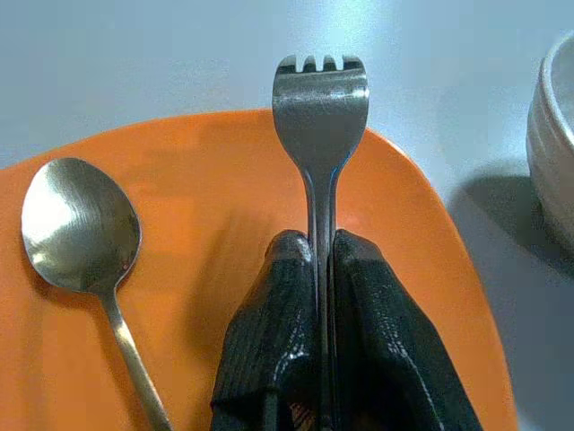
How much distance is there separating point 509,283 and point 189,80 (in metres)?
0.19

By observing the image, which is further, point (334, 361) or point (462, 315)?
point (462, 315)

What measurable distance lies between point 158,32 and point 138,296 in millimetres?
169

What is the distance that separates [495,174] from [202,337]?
16.4 cm

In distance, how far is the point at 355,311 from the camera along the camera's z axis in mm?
68

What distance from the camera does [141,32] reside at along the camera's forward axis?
0.713 ft

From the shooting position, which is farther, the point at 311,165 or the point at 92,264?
the point at 92,264

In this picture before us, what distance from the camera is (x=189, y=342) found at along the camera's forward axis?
0.13 m

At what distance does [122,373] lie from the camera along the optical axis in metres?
0.12

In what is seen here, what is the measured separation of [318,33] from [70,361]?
0.22m

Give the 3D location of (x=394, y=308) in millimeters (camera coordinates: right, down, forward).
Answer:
(19, 17, 66)

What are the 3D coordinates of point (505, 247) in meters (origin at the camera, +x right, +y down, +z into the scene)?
(0.099, 0.014, 0.166)

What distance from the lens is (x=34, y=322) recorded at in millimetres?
125

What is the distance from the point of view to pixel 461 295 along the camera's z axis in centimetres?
14.0

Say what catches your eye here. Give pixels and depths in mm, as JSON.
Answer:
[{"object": "orange oval plate", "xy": [224, 180], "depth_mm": 156}, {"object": "steel spoon", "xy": [83, 224], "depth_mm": 140}, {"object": "steel fork", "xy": [319, 107], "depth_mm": 108}]

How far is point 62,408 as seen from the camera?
11.6 centimetres

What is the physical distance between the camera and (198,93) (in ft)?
0.64

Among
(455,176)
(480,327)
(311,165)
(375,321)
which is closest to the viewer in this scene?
(375,321)
